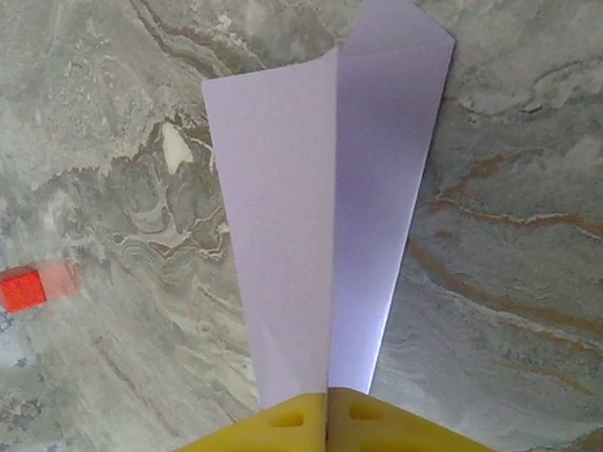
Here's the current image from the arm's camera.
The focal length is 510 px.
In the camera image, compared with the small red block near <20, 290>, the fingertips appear lower.
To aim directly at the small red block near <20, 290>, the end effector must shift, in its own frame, down.
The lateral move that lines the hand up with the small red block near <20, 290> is 25.9 centimeters to the left.
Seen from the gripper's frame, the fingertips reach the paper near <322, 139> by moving 0.0 centimeters to the left, 4.3 centimeters up and 3.5 centimeters forward.
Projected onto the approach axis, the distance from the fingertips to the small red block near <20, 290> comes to 30.1 centimeters.
